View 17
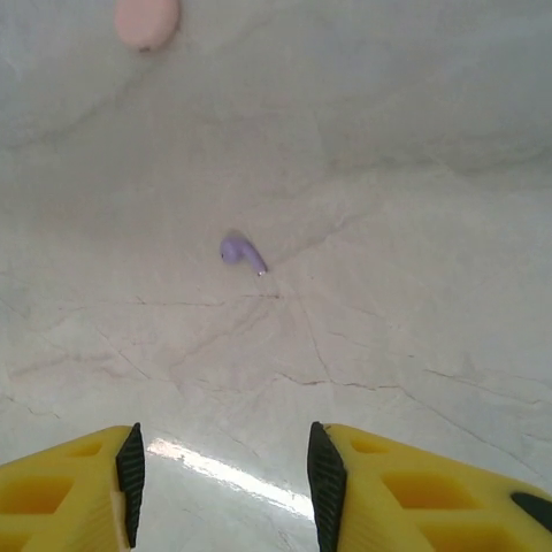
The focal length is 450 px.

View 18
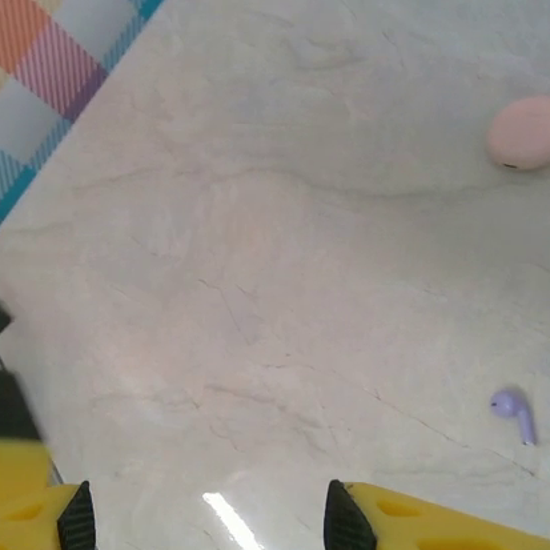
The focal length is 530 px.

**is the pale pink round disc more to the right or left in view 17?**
left

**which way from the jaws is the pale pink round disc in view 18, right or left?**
right

